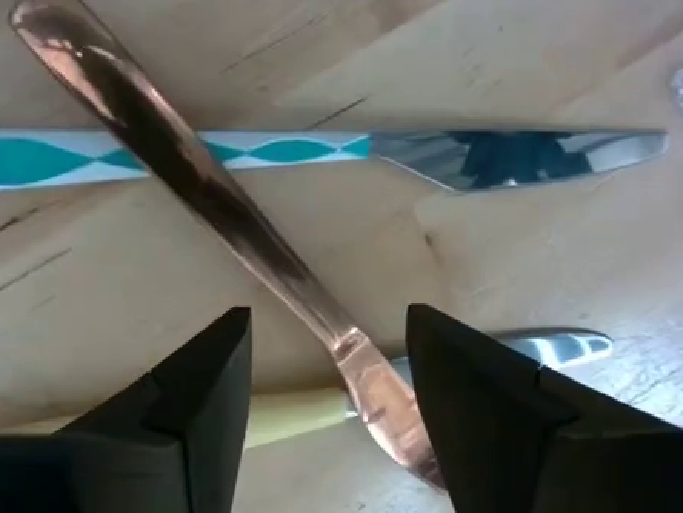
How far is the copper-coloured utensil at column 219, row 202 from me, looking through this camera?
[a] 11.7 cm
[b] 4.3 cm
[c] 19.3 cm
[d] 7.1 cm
a

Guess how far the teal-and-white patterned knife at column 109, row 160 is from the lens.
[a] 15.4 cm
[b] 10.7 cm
b

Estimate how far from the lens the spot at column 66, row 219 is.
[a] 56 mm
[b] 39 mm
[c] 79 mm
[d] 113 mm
d

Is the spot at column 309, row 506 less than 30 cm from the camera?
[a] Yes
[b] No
a

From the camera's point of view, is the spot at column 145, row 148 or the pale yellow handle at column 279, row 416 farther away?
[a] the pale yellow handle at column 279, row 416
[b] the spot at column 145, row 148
a

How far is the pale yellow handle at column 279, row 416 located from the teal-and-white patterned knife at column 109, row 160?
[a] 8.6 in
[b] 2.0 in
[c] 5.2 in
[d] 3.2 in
d

